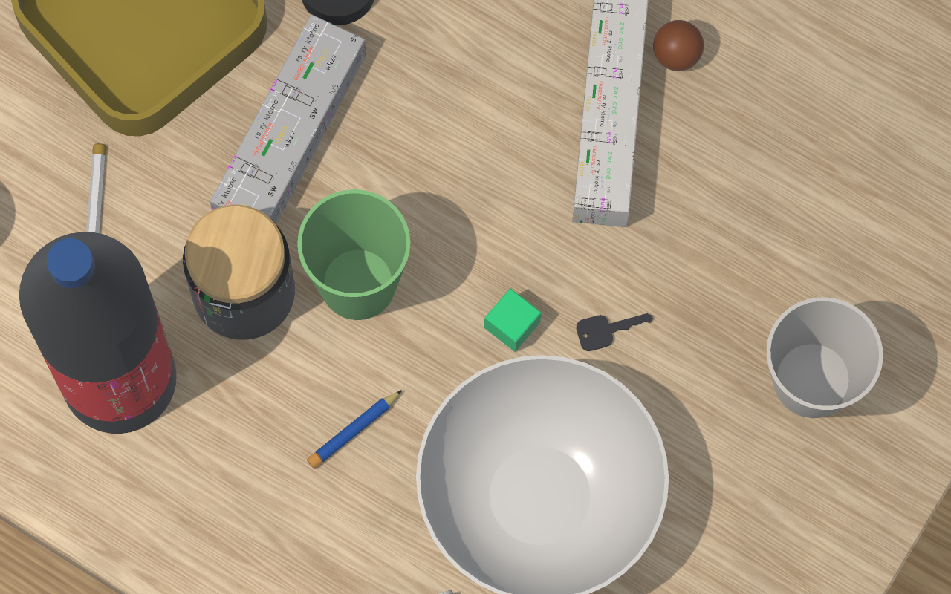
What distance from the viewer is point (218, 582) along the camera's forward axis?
2.247 m

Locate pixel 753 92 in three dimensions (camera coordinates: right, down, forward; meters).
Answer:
(0.218, -0.161, 2.359)

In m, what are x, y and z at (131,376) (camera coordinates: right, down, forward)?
(-0.245, 0.056, 2.142)

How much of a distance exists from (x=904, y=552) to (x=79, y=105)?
724mm

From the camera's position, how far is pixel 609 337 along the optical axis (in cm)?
229.9

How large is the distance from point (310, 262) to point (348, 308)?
0.045 meters

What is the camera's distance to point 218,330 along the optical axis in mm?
2282

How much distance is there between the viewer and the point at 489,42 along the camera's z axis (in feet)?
7.769

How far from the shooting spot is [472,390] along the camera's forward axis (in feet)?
7.331

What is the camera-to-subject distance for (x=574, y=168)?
2.340m

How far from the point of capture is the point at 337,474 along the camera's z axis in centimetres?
227.1

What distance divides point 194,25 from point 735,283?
1.545ft

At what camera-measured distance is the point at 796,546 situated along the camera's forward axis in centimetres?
225.9

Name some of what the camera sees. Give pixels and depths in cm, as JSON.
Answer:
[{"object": "block", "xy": [513, 320], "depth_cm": 227.4}, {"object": "cup", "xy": [823, 356], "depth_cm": 229.5}]

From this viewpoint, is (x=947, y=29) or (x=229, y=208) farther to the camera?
(x=947, y=29)

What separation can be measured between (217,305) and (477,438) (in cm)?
22.2
